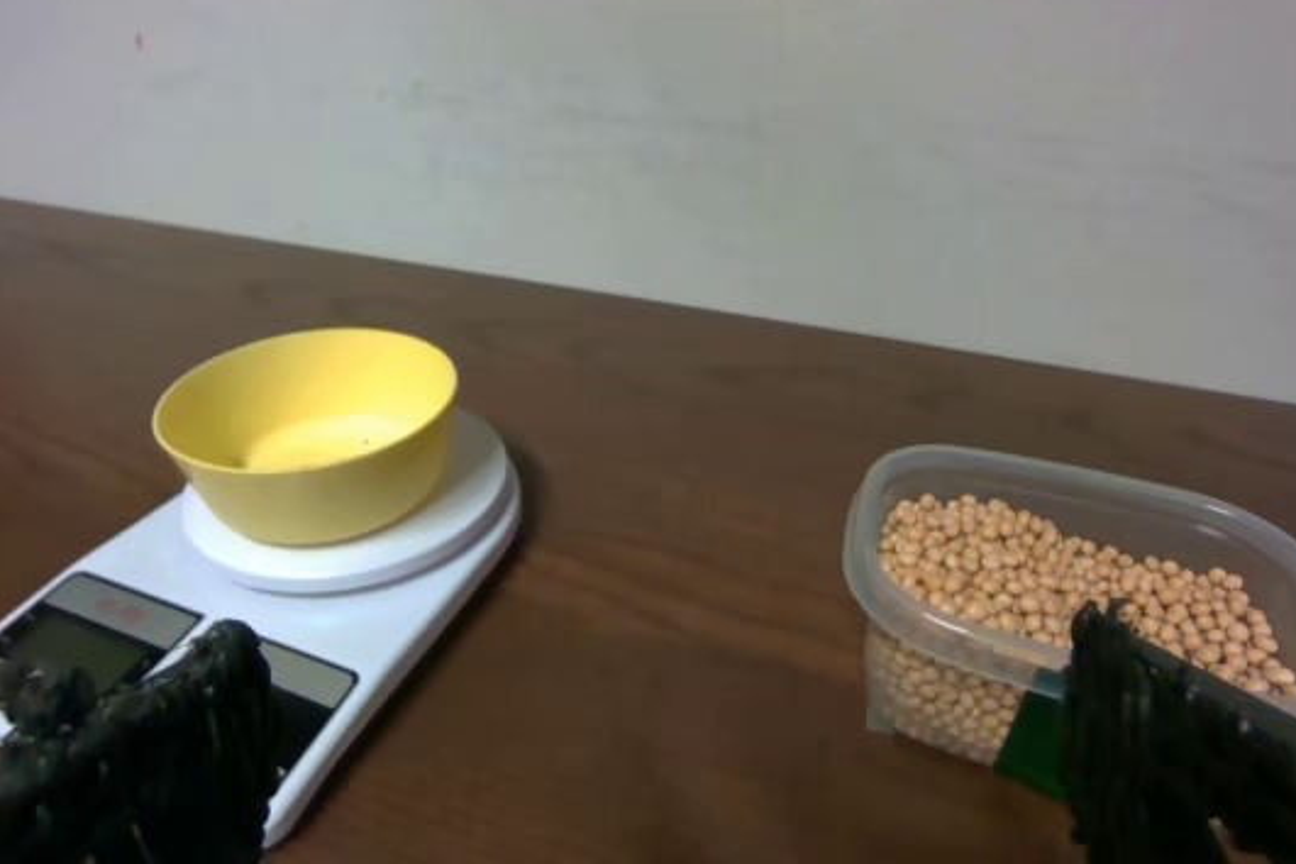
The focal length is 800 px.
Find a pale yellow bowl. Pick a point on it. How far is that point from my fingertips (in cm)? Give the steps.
Where the fingertips would meet: at (652, 711), depth ≈ 9.5 cm
Pale yellow bowl: at (301, 425), depth ≈ 37.0 cm
Forward = object depth - fingertip depth = 37.0 - 9.5 = 27.5 cm
Right of the fingertips ≈ -16.5 cm
Down from the fingertips ≈ -3.2 cm
Straight-line distance = √(forward² + right² + down²) = √(27.5² + (-16.5)² + (-3.2)²) = 32.2 cm
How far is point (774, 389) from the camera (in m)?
0.521
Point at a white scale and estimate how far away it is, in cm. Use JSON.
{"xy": [350, 604], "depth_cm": 30.8}
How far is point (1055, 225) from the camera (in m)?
0.518
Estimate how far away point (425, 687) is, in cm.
30.6
